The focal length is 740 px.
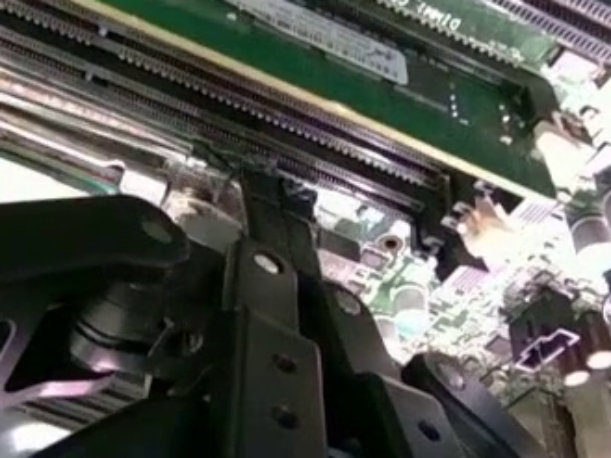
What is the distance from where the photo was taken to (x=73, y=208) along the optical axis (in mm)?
103

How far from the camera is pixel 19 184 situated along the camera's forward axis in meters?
0.15

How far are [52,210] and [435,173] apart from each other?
7.6cm

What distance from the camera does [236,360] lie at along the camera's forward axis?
0.09 metres

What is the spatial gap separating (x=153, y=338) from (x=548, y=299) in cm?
10.1

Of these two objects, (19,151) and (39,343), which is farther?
(19,151)

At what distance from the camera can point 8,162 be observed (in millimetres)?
146

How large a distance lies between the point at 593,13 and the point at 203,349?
3.02 inches

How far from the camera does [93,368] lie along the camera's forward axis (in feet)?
0.34

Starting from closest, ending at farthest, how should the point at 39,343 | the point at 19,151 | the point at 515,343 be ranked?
the point at 39,343
the point at 19,151
the point at 515,343

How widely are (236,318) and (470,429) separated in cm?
4.1

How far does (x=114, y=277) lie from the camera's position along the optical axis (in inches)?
3.94

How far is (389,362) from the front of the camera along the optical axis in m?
0.12

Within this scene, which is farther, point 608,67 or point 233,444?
point 608,67

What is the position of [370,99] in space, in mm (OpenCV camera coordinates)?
(9, -18, 108)

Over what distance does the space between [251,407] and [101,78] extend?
0.270ft

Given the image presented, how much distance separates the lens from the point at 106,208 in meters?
0.11

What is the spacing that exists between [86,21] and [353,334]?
71 millimetres

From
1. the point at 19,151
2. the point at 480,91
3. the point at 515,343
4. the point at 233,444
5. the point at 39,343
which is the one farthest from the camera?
the point at 515,343

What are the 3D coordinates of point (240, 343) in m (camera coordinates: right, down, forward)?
(-0.008, 0.014, 0.089)

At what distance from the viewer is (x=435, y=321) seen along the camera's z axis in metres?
0.18

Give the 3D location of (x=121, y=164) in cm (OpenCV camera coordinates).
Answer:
(-3.8, -1.3, 14.9)
